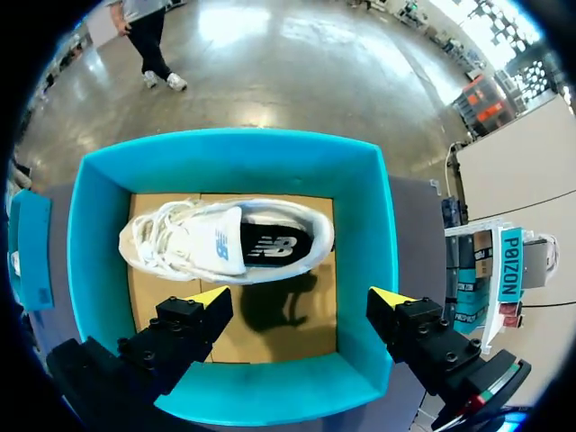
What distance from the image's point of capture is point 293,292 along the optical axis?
0.887 feet

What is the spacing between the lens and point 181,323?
0.064 metres

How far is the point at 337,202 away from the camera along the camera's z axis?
11.53 inches

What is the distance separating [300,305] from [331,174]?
7.69 inches

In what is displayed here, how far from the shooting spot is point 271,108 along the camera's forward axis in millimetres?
1208

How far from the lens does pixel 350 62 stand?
5.231ft

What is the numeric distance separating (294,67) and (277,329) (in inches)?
77.40

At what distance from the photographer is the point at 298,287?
273 millimetres

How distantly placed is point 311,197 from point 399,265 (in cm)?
21.7

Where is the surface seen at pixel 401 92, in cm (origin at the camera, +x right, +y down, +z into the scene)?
(126.0, -160.7, 170.1)

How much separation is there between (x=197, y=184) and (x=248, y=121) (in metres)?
1.134

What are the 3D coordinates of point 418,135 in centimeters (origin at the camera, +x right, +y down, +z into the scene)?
(123.9, -90.6, 157.0)

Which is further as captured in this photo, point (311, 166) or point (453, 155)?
point (453, 155)

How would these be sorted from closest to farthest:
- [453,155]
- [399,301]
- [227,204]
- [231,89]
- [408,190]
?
[399,301]
[227,204]
[408,190]
[231,89]
[453,155]

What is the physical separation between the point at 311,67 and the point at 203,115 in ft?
3.833

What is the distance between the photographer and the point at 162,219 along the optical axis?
156 mm

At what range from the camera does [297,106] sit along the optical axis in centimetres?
126.2

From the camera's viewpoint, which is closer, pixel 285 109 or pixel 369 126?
pixel 285 109

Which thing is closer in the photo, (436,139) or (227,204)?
(227,204)

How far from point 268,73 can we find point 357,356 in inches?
73.93

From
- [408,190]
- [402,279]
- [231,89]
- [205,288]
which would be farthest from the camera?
[231,89]

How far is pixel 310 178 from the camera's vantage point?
0.243 meters

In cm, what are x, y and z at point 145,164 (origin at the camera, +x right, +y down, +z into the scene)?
(-18.4, -6.8, 16.1)
